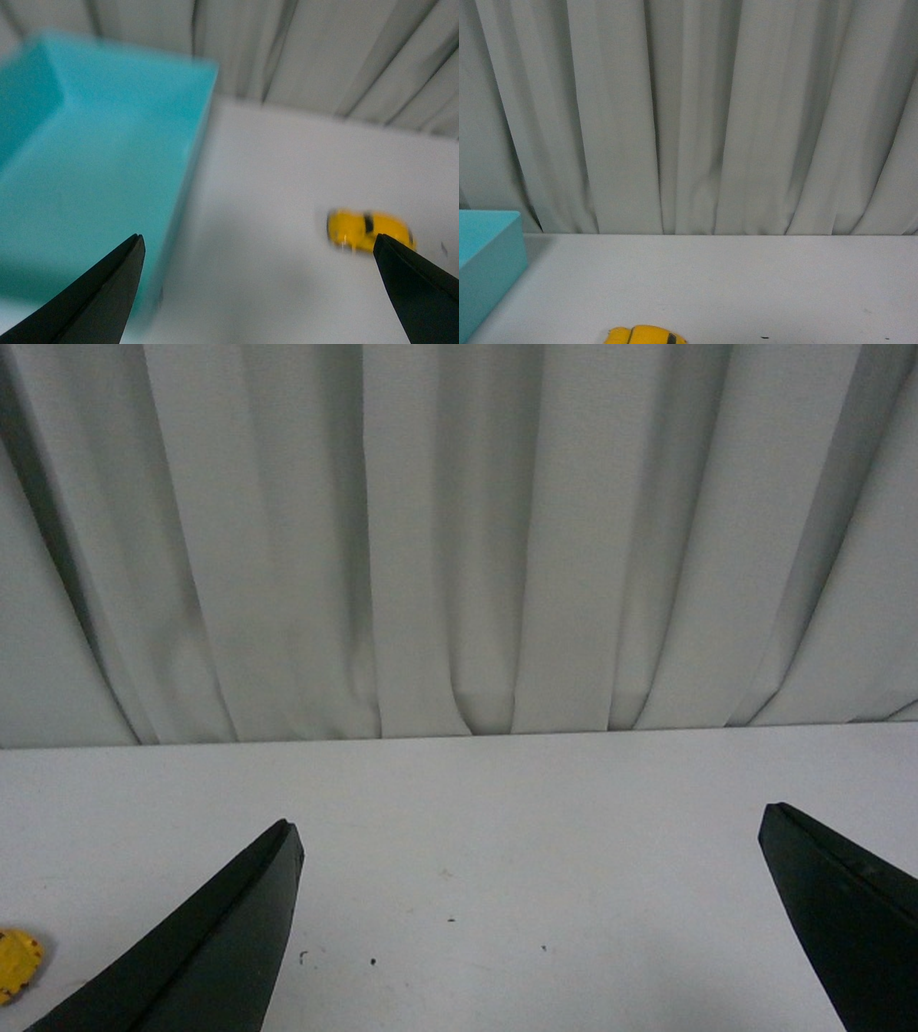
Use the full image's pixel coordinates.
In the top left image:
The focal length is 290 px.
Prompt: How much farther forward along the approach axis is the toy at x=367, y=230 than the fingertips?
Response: 17.1 cm

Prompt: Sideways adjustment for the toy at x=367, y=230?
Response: Right by 14.8 cm

